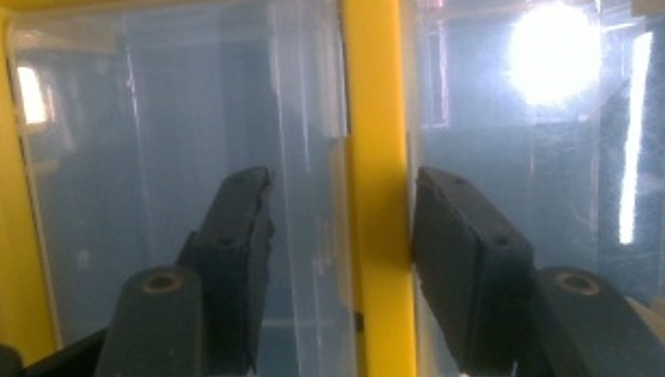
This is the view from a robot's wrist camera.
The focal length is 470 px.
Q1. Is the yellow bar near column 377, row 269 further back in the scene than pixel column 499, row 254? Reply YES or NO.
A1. YES

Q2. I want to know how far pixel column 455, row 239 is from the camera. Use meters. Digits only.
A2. 0.076

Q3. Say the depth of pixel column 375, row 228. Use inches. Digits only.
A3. 4.2

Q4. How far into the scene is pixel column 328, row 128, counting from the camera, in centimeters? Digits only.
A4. 10.4

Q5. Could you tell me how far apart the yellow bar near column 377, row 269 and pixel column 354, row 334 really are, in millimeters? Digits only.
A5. 18

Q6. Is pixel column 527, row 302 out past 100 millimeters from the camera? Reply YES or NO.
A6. NO

